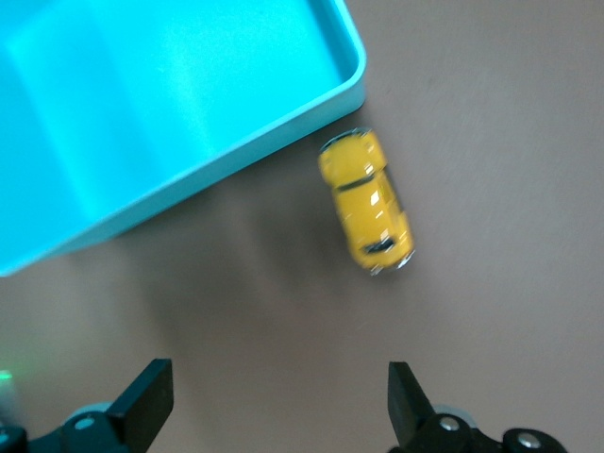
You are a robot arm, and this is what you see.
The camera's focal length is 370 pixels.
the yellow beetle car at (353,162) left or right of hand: right
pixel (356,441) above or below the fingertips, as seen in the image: below
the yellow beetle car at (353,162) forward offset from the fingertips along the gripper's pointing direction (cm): 9.6
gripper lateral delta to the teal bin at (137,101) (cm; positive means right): -14.0
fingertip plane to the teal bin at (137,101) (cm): 17.5
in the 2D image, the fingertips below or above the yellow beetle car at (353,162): below
